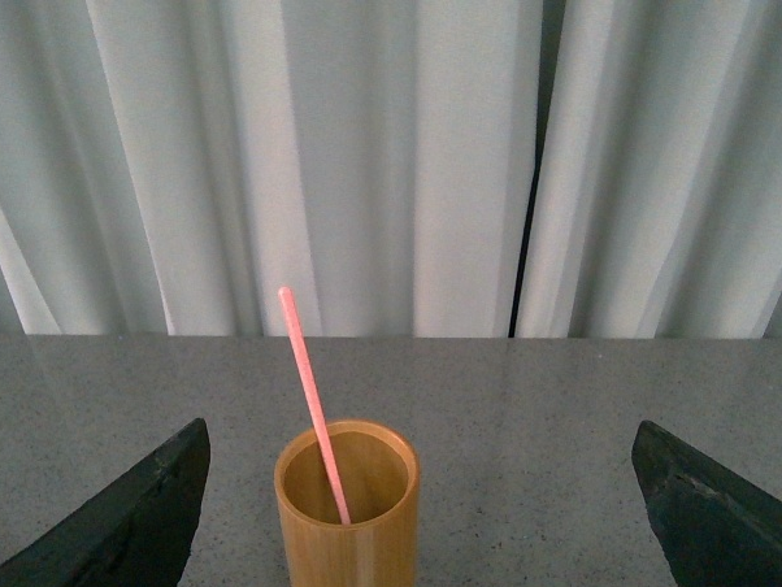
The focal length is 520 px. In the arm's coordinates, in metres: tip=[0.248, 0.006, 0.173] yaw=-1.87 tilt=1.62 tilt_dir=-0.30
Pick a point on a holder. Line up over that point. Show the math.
Holder: at (348, 560)
Spot straight below the gripper: below the image
Error right in the image ~ -0.023 m
Error up in the image ~ 0.101 m
Image right, in the arm's axes = (cos(yaw), sin(yaw)) = (cos(-1.87), sin(-1.87)) = (-0.295, -0.956)
Image up, in the arm's axes = (-sin(yaw), cos(yaw)) = (0.956, -0.295)
Move = error right * image right + error up * image up = -0.023 * (-0.295, -0.956) + 0.101 * (0.956, -0.295) = (0.103, -0.008) m
New position = tip + move = (0.248, 0.006) + (0.103, -0.008) = (0.351, -0.002) m
Length of the move = sqrt(0.103**2 + (-0.008)**2) = 0.103 m
Lined up before moving (within 0.02 m)? 0.103 >= 0.02, so no
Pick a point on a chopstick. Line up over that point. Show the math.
Chopstick: at (313, 404)
Spot straight below the gripper: below the image
Error right in the image ~ -0.045 m
Error up in the image ~ 0.177 m
Image right, in the arm's axes = (cos(yaw), sin(yaw)) = (cos(-1.87), sin(-1.87)) = (-0.295, -0.956)
Image up, in the arm's axes = (-sin(yaw), cos(yaw)) = (0.956, -0.295)
Move = error right * image right + error up * image up = -0.045 * (-0.295, -0.956) + 0.177 * (0.956, -0.295) = (0.182, -0.009) m
New position = tip + move = (0.248, 0.006) + (0.182, -0.009) = (0.430, -0.003) m
Length of the move = sqrt(0.182**2 + (-0.009)**2) = 0.182 m
Lined up before moving (within 0.02 m)? 0.182 >= 0.02, so no
